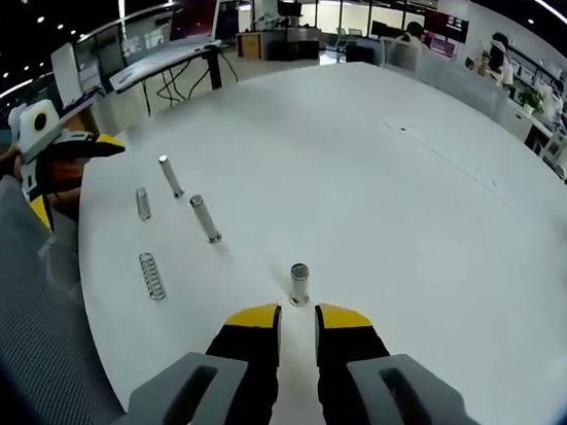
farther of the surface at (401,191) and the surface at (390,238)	The surface at (401,191)
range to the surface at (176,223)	231mm
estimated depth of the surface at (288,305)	169mm
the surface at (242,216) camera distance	234mm
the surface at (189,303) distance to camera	170mm
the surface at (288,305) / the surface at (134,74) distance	524mm
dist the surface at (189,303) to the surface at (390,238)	206mm
